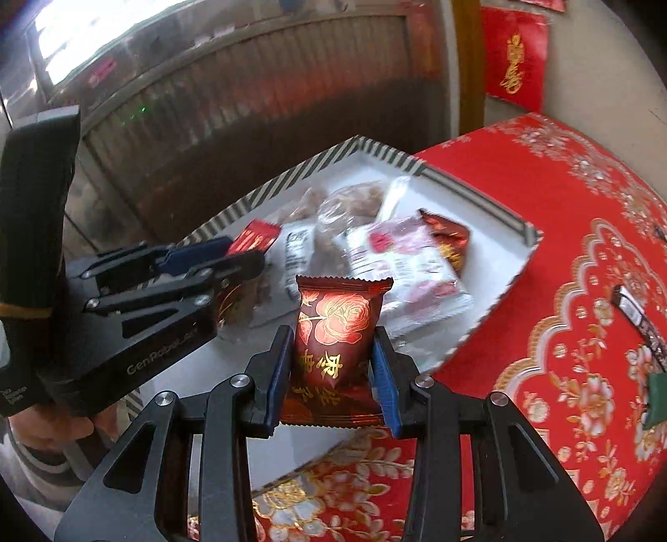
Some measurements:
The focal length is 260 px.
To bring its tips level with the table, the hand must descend four centimetres.
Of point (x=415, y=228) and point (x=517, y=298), point (x=517, y=298) is lower.
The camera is seventeen centimetres above the table.
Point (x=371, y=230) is five centimetres above the table.
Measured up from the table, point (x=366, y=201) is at four centimetres.
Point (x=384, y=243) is five centimetres above the table.
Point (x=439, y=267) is five centimetres above the table.
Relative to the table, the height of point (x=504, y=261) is zero centimetres.
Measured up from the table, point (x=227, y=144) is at five centimetres.
